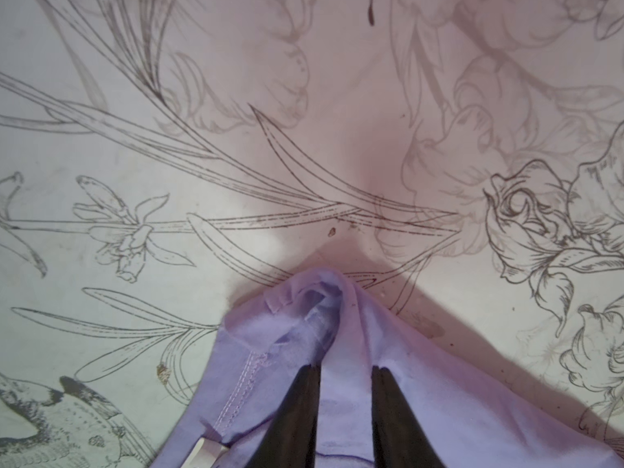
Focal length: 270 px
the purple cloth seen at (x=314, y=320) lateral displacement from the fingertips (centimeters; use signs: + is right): -1.4
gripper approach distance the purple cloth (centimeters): 2.6
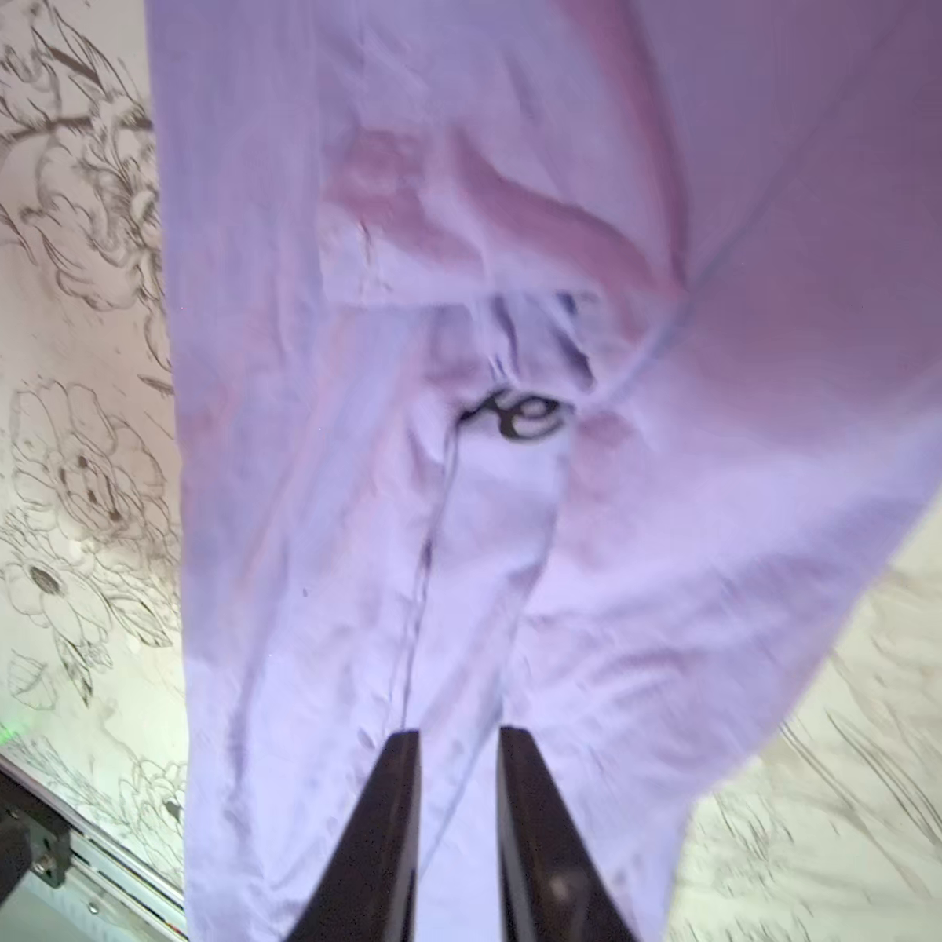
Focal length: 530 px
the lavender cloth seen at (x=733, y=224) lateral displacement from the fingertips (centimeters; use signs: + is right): 7.0
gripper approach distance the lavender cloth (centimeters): 8.6
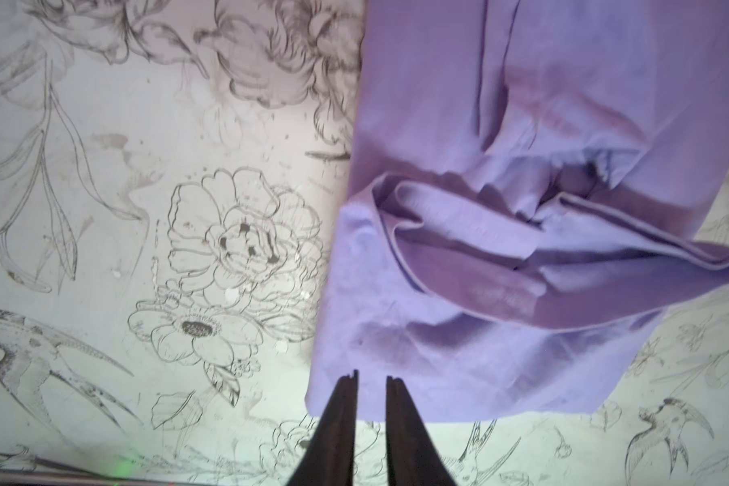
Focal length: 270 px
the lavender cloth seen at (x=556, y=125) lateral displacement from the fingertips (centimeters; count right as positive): 10.1
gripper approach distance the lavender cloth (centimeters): 9.8
